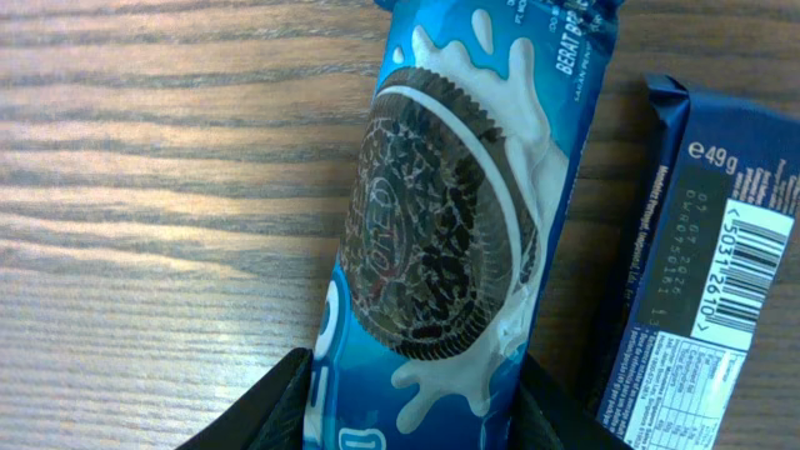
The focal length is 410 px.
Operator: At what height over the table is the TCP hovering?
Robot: 17mm.
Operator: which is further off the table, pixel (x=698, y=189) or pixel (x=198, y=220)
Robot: Pixel (x=698, y=189).
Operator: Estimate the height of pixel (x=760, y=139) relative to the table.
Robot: 18mm.
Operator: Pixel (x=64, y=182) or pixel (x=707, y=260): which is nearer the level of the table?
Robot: Pixel (x=64, y=182).
